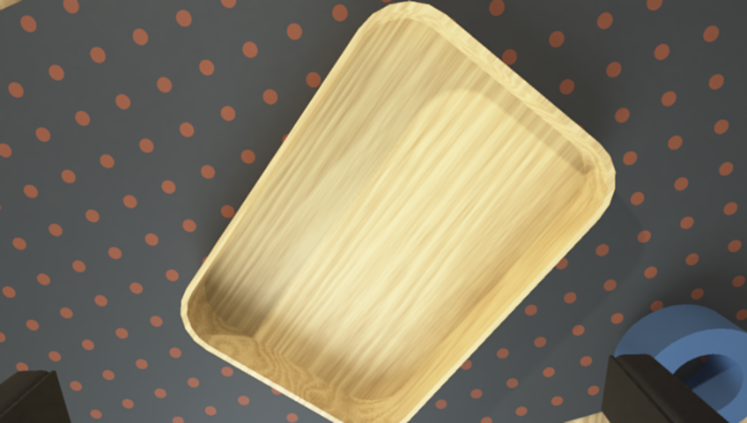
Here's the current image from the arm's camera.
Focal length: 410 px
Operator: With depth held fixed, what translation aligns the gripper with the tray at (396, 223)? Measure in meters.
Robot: Shift it 0.017 meters to the right and 0.003 meters up.
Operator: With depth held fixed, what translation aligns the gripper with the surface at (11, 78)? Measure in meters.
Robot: Shift it 0.128 meters to the left and 0.060 meters up.
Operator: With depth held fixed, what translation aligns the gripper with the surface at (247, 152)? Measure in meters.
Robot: Shift it 0.043 meters to the left and 0.032 meters up.
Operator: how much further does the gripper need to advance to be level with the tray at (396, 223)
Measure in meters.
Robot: Still 0.094 meters.
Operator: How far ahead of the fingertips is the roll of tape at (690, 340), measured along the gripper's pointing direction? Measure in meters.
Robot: About 0.080 meters.
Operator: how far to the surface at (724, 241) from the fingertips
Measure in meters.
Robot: About 0.186 meters.
